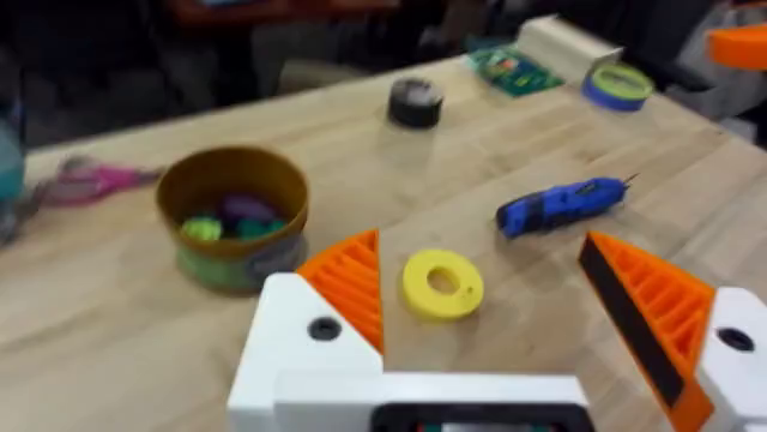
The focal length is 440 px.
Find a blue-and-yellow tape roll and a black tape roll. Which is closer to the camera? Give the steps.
Blue-and-yellow tape roll: pixel (618, 88), depth ≈ 83.3 cm
Black tape roll: pixel (414, 96), depth ≈ 68.0 cm
Compare the depths: 68.0 < 83.3
Closer to the camera: black tape roll
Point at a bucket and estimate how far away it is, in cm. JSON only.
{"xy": [230, 264], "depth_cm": 38.6}
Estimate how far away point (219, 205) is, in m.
0.472
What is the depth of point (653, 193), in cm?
66.0
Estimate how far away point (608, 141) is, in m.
0.749
